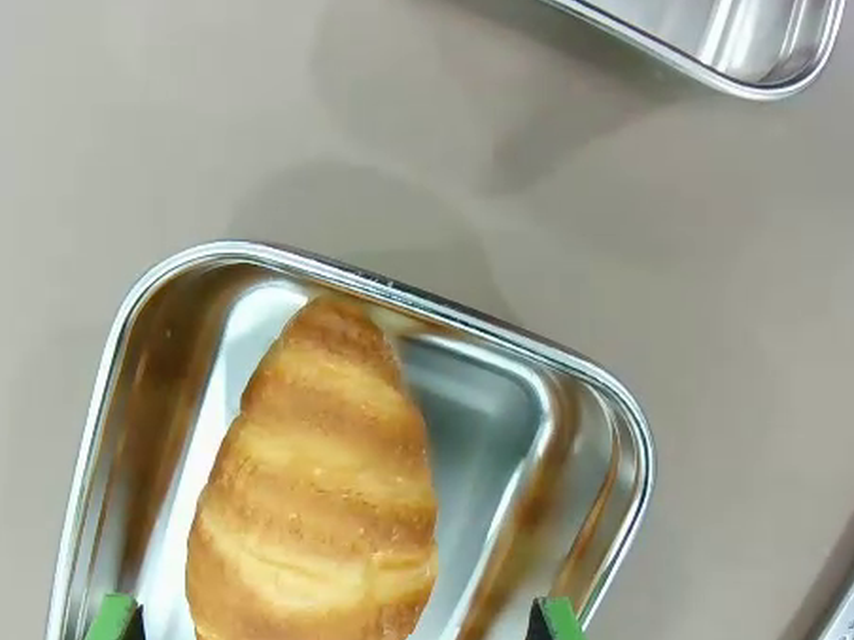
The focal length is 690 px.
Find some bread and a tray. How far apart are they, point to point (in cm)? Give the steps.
Bread: at (312, 538), depth ≈ 16.2 cm
Tray: at (543, 457), depth ≈ 19.5 cm
Offset in the image plane ≈ 6.8 cm
Depth offset = 19.5 - 16.2 = 3.3 cm
Total distance = √(offset in the image plane² + depth offset²) = √(6.8² + 3.3²) = 7.6 cm
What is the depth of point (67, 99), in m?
0.178
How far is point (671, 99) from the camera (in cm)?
17.0
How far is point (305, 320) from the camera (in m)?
0.170
